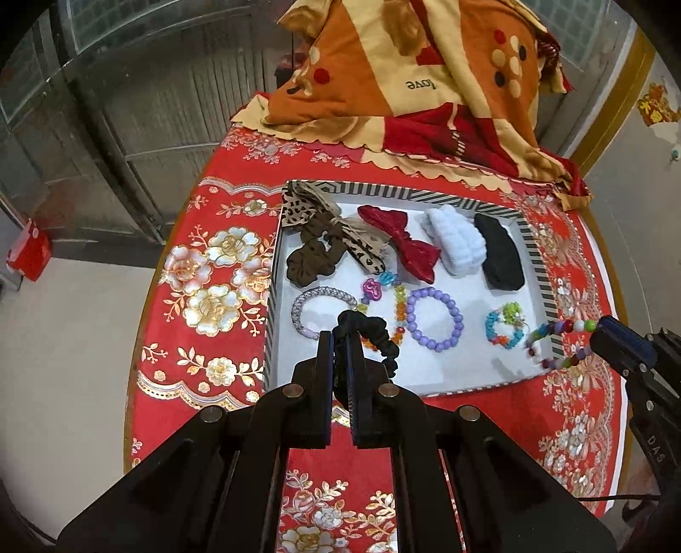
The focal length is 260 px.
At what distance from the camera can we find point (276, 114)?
37.2cm

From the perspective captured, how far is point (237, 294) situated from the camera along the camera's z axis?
0.851ft

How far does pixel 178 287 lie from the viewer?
0.813ft

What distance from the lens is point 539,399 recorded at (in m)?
0.227

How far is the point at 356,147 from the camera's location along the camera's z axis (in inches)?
14.63

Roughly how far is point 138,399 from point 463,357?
0.341 metres

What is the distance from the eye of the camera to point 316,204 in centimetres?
28.1

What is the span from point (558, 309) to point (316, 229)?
36.0 cm

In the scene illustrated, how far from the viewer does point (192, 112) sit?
1.898ft

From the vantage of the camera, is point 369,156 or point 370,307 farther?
point 369,156

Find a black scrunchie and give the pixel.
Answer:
(375, 336)

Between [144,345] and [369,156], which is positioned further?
[369,156]

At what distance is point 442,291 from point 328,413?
0.238 meters

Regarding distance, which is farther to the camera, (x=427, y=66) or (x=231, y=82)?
(x=231, y=82)

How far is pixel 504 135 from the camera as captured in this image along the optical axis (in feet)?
1.198

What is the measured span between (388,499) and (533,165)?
597 mm

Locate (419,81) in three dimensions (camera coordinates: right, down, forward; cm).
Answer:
(15.0, -35.8, 35.9)

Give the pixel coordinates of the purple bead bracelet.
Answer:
(434,319)

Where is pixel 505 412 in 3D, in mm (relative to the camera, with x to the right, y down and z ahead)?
(189, 150, 221)

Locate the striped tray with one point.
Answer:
[530,244]
